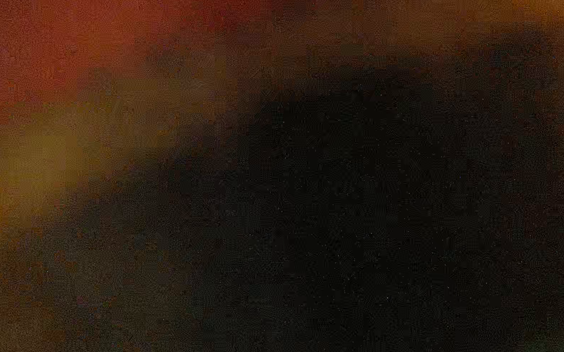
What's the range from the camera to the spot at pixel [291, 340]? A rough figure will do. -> 4 cm.
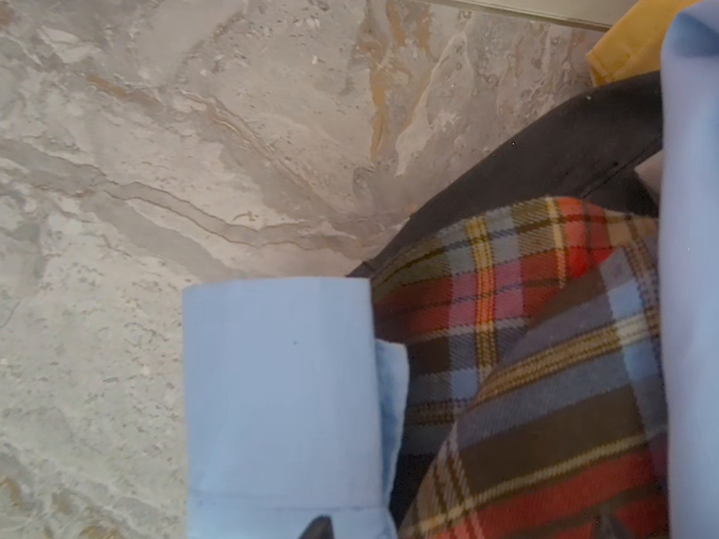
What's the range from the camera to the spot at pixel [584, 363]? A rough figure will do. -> 11 cm.
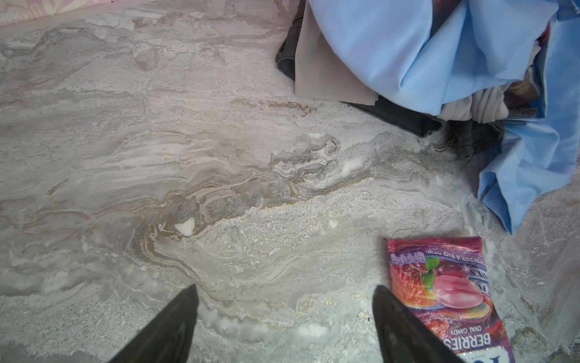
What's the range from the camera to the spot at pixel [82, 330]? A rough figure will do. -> 21 cm.
